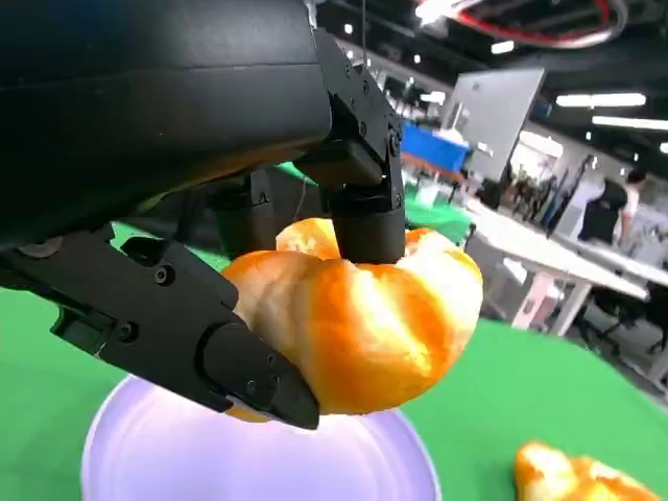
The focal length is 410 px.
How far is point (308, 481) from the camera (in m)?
0.242
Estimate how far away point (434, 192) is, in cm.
108.9
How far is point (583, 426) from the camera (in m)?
0.423
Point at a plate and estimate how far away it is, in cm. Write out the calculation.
Pixel: (158, 459)
Edge pixels: (87, 438), (420, 438)
Apparent span = 420 − 87 = 333 px
Physical span ≈ 19.3 cm
Distance from the camera = focal length × physical span / apparent span = 410 × 19.3 / 333 = 23.8 cm
